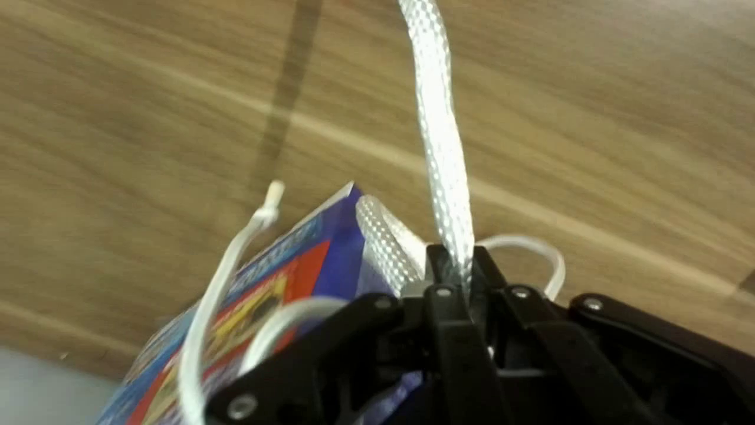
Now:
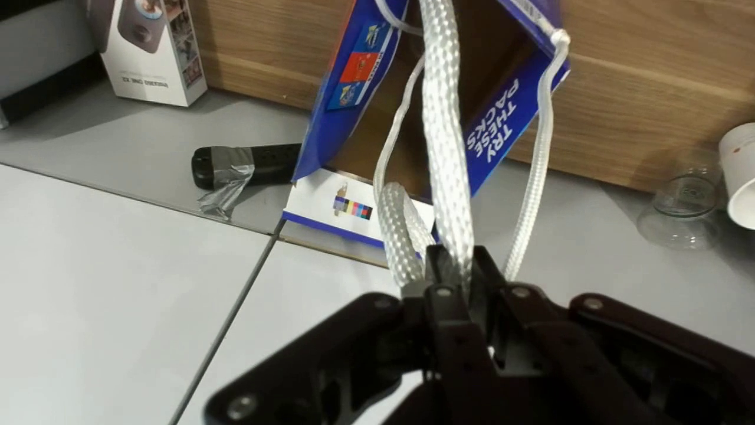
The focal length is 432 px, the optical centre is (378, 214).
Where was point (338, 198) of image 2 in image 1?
out of view
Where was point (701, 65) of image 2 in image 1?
hidden
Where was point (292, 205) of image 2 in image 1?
out of view
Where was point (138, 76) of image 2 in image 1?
out of view
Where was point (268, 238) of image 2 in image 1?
out of view
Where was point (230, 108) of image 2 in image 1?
out of view
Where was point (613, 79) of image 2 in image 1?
hidden
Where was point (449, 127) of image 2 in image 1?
moved
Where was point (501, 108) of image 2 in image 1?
out of view
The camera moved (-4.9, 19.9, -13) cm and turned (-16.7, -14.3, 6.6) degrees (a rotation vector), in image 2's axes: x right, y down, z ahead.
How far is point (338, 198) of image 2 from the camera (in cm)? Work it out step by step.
Match in image 1: out of view, so can't triangulate
Depth by eye ≈ 45.7 cm
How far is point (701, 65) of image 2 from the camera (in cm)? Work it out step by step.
Match in image 1: hidden, so can't triangulate
Depth by eye ≈ 49.7 cm
